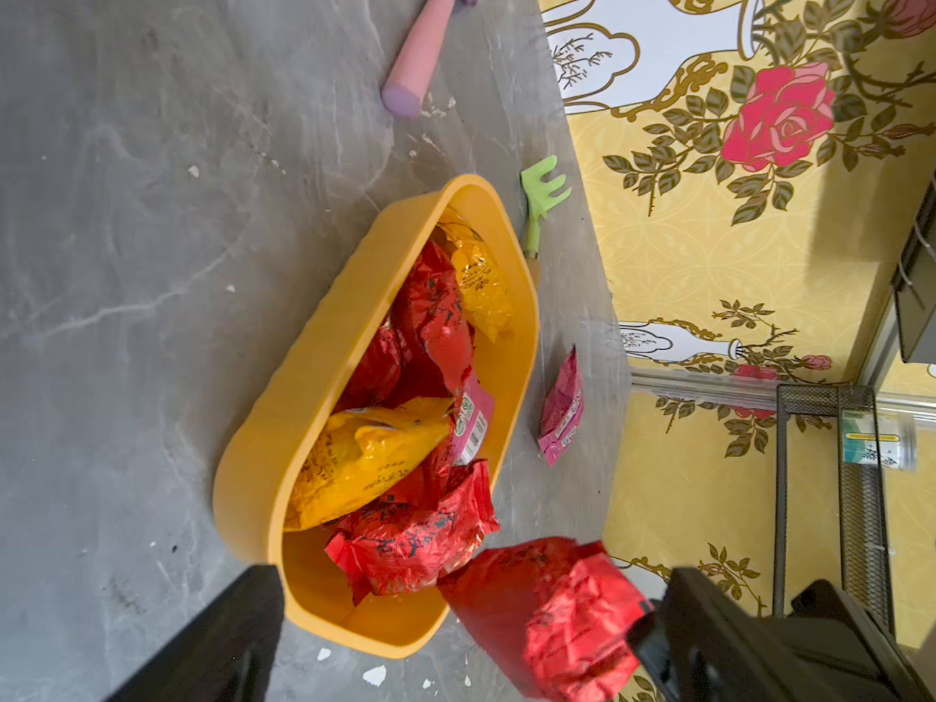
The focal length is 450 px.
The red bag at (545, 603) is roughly 0.058 meters across.
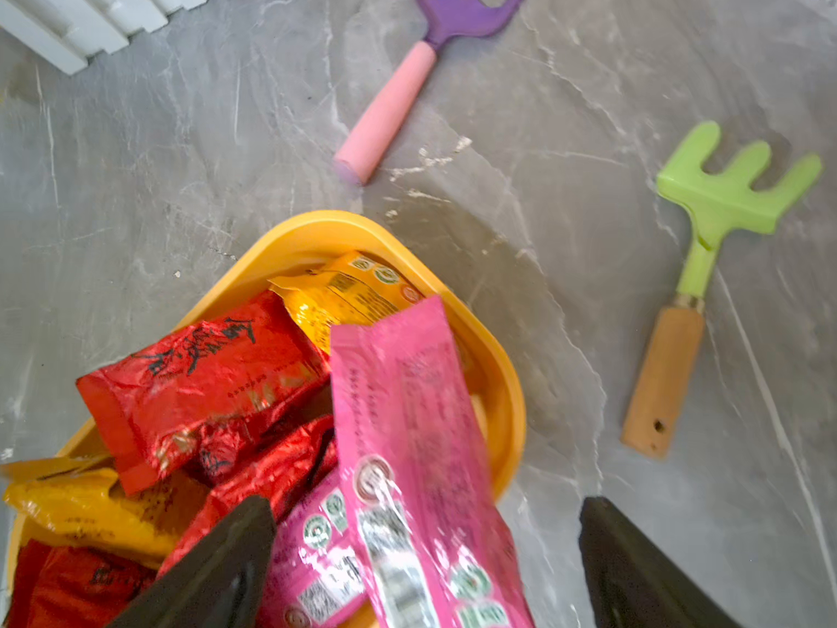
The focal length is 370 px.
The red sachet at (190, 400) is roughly 0.064 meters across.
